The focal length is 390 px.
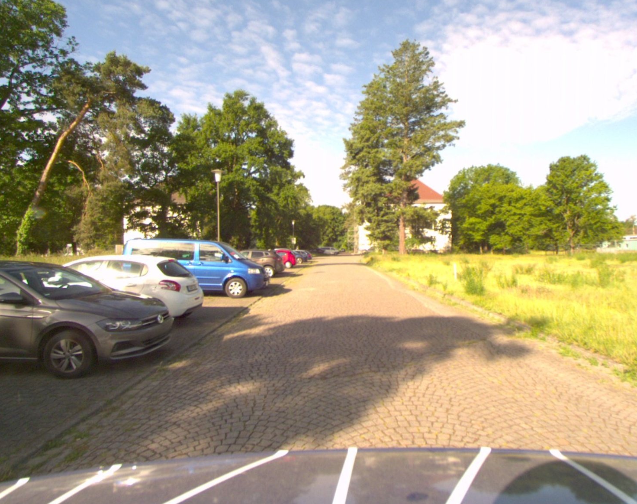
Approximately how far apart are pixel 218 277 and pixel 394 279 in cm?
1065

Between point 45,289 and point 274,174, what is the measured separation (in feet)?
203

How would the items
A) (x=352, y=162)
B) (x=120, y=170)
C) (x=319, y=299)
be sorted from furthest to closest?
(x=352, y=162)
(x=120, y=170)
(x=319, y=299)

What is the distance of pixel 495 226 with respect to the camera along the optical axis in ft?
213

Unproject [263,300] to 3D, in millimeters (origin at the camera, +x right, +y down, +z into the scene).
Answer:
(-1791, 1664, 13794)

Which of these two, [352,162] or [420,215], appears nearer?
[420,215]

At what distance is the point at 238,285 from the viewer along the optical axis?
43.8 feet

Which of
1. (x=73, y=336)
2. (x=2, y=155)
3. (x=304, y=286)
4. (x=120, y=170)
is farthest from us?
(x=2, y=155)

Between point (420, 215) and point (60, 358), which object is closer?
point (60, 358)

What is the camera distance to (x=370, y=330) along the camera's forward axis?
8058mm

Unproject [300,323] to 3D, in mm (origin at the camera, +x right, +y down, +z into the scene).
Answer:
(-341, 1611, 9040)

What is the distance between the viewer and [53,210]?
43395 millimetres

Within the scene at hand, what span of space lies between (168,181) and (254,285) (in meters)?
42.8

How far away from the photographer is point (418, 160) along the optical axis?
171 feet

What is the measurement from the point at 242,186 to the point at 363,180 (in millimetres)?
17690

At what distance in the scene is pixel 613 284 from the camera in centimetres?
1258

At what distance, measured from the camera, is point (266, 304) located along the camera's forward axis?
42.0ft

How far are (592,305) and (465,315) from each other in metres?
3.02

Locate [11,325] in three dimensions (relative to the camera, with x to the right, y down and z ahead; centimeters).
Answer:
(-368, 89, 517)

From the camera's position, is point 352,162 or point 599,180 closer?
point 599,180

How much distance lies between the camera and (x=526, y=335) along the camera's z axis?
718cm

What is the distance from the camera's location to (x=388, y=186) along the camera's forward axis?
52.3 metres

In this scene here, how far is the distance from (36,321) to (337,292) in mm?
10497
